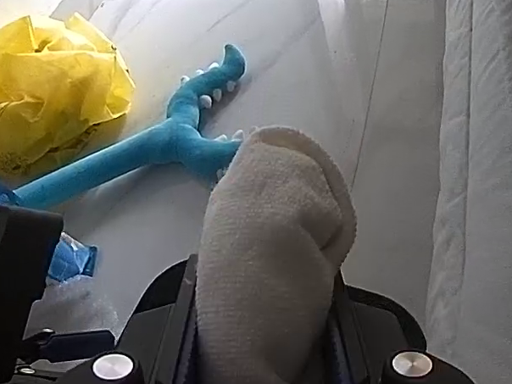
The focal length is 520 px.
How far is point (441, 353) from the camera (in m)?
0.230
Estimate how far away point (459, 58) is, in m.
0.367
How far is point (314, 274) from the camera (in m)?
0.096
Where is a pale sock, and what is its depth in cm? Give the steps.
Pixel: (279, 227)
Opposite edges: (196, 299), (327, 313)
Size in pixels = sqrt((327 - 196)^2 + (313 - 299)^2) = 132 px
Actual size ≈ 2.5 cm
Distance from the camera = focal length * actual size / size in pixels = 520 * 2.5 / 132 = 9.8 cm
